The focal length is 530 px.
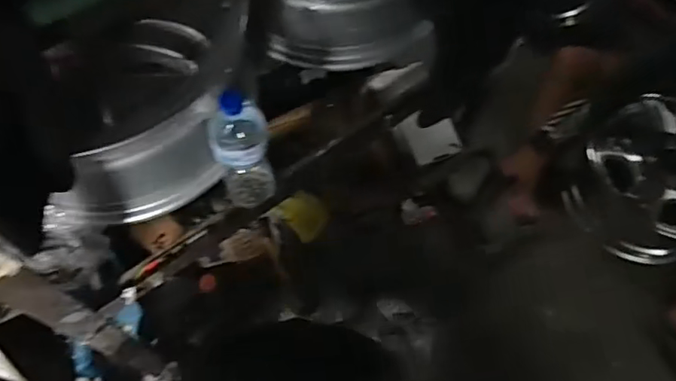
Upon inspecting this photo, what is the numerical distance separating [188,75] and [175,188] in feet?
0.68

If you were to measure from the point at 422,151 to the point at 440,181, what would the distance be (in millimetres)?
471

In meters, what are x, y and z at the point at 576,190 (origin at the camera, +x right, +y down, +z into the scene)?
(0.745, 0.001, 1.669)

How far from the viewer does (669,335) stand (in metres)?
1.56

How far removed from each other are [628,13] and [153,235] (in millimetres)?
2027

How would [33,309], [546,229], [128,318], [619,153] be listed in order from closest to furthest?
[33,309] < [128,318] < [619,153] < [546,229]

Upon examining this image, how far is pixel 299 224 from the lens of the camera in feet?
3.80

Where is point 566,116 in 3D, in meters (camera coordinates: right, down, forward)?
(0.644, -0.209, 1.504)

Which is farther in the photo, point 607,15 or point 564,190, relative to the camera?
point 607,15

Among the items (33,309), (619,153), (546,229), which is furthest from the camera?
(546,229)

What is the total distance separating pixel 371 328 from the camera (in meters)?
1.51

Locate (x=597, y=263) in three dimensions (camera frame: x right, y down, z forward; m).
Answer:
(0.817, 0.231, 1.681)

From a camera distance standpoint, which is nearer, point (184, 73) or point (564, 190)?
point (184, 73)

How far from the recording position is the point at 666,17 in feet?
6.81

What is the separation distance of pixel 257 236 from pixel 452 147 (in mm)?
473

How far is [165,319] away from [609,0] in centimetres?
201.4

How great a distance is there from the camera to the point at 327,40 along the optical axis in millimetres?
912

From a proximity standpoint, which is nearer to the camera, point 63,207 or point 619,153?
point 63,207

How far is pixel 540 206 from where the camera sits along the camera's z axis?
172.6 cm

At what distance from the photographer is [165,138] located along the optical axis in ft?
2.57

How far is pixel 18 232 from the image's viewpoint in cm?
40.6

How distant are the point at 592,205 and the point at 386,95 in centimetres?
89.4

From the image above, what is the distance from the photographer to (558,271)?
1.72 m
